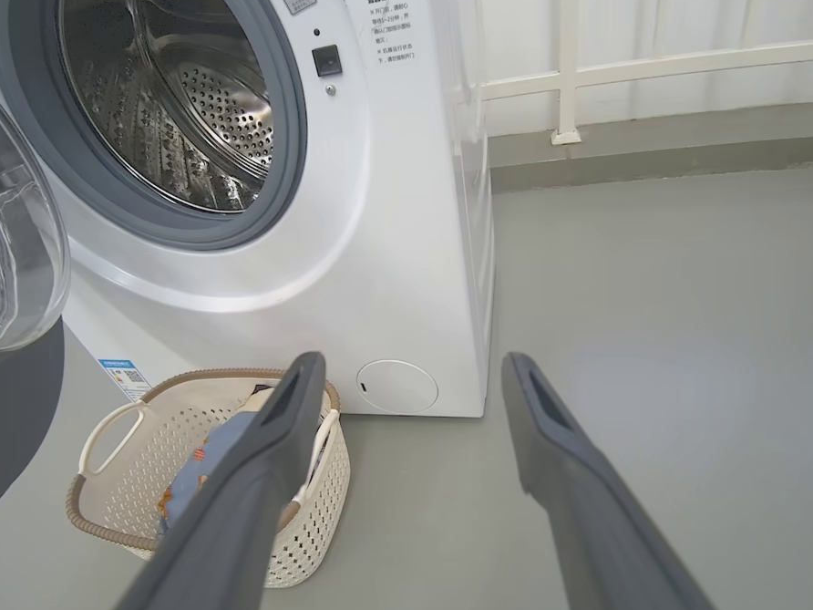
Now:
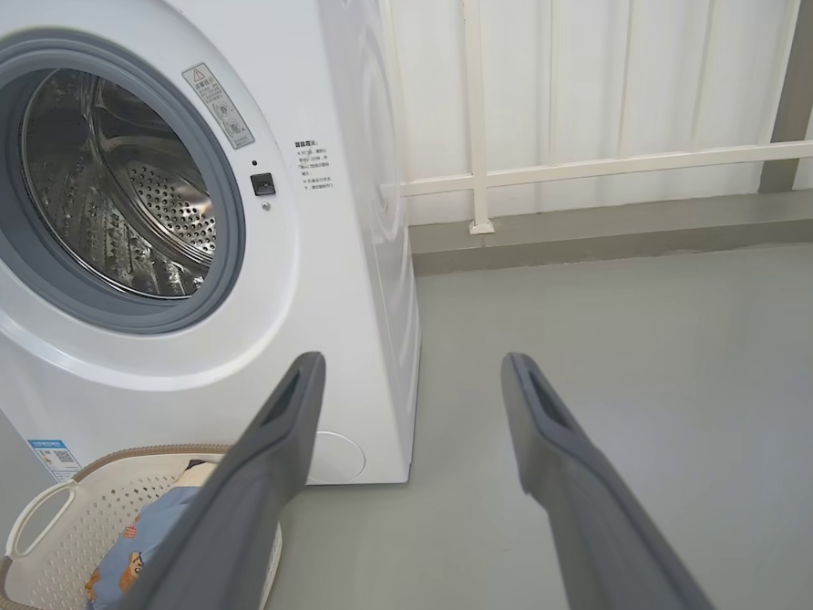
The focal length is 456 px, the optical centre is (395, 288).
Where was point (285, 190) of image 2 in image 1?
[354, 66]
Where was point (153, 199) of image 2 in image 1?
[207, 106]
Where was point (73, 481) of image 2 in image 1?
[141, 402]
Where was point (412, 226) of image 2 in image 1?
[488, 136]
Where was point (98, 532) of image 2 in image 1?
[170, 451]
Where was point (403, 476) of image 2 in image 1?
[479, 410]
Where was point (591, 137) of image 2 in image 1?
[706, 23]
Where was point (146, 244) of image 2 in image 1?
[202, 158]
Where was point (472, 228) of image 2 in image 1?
[555, 138]
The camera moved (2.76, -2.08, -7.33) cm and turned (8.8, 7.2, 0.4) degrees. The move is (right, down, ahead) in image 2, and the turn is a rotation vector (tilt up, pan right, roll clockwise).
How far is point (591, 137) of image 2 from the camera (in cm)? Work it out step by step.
In image 1: (706, 23)
Lens distortion: too large to triangulate
Estimated depth: about 115.7 cm
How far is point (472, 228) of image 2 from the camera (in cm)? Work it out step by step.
In image 1: (555, 138)
Lens distortion: small
Corrected for the turn = (555, 138) rotated by (-8.8, -7.2, -0.4) degrees = (488, 215)
Parallax in x = 488 - 472 = 16 px
Pixels from centre = 488 - 395 = 93 px
Depth = (focal length * move right - pixels from centre * move ahead) / parallax = (456 * 2.76 - 93 * (-7.33)) / 16 = (1258.56 - (-681.69)) / 16 = 1940.25 / 16 = 121.3 cm
